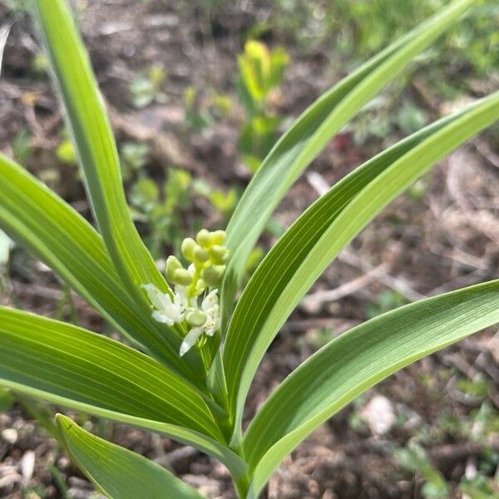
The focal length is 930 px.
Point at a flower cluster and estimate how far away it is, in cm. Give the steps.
Location: (192, 287)
Endpoints: (180, 355), (209, 232)
Size in the image = sqrt((209 - 180)^2 + (355 - 232)^2) = 126 px
Actual size ≈ 2.8 cm
Distance from the camera = focal length * actual size / size in the image = 930 * 2.8 / 126 = 20.7 cm
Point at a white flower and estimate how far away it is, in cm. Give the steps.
Location: (208, 324)
Endpoints: (182, 356), (217, 289)
Size in the image = sqrt((217 - 182)^2 + (356 - 289)^2) = 76 px
Actual size ≈ 1.7 cm
Distance from the camera = focal length * actual size / size in the image = 930 * 1.7 / 76 = 20.8 cm
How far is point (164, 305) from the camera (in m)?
0.205
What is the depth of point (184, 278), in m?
0.204
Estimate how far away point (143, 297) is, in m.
0.203
